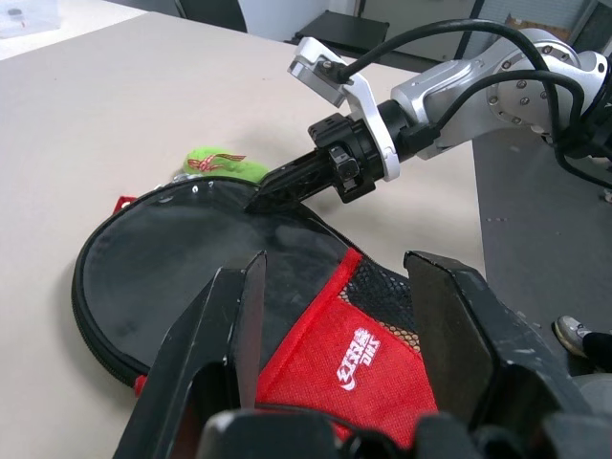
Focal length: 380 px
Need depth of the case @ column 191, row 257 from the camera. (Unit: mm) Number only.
257
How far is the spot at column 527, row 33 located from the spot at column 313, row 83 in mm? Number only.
135
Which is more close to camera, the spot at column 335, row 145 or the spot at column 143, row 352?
spot at column 143, row 352
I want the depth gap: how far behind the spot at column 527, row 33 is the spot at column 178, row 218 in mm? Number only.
50
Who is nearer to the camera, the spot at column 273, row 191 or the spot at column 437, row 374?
spot at column 437, row 374
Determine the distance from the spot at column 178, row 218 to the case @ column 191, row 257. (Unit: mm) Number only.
39
